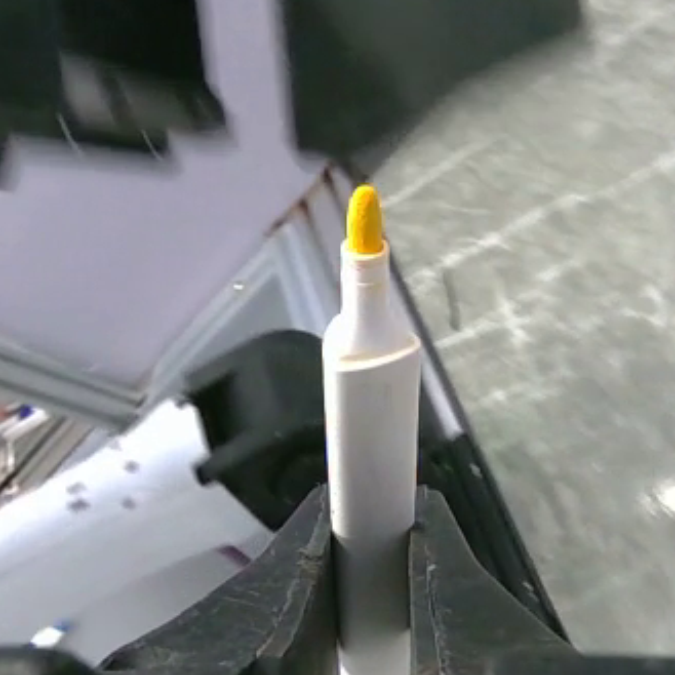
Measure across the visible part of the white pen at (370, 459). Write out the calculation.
Actual size ≈ 1.3 cm
Endpoints: (329, 459), (417, 459)
Size in pixels = 417 - 329 = 88 px
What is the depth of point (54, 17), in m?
0.147
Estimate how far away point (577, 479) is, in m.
0.409
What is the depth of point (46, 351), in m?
0.679
